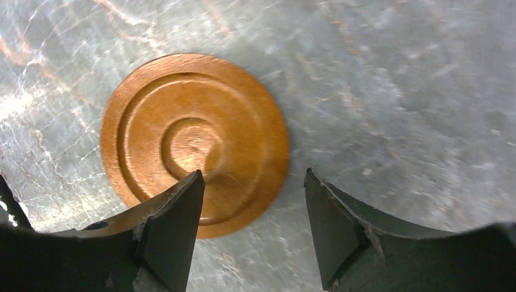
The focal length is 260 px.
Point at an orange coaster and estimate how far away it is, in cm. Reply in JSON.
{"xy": [192, 118], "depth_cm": 15.0}
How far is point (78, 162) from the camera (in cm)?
16.8
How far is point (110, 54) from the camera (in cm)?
15.1
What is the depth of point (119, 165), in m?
0.156
